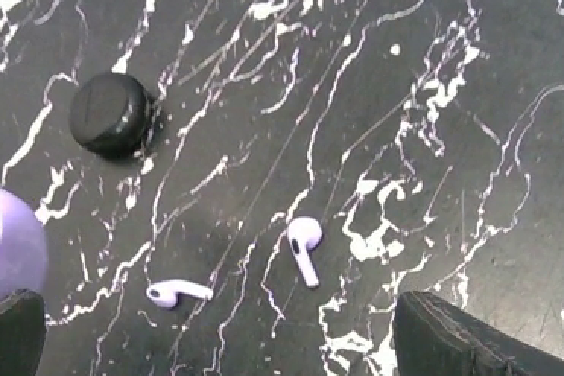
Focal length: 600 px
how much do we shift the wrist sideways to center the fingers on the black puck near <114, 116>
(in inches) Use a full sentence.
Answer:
Relative to the jaws, the side-to-side position of the black puck near <114, 116> is 2.5 inches to the left.
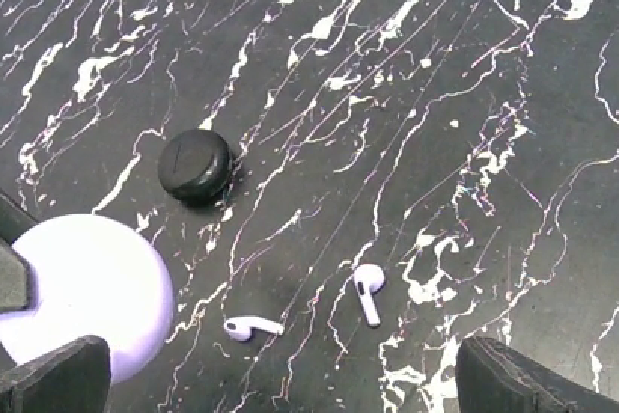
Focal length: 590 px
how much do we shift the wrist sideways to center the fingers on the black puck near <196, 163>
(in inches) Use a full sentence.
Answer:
Relative to the jaws, the side-to-side position of the black puck near <196, 163> is 2.4 inches to the left.
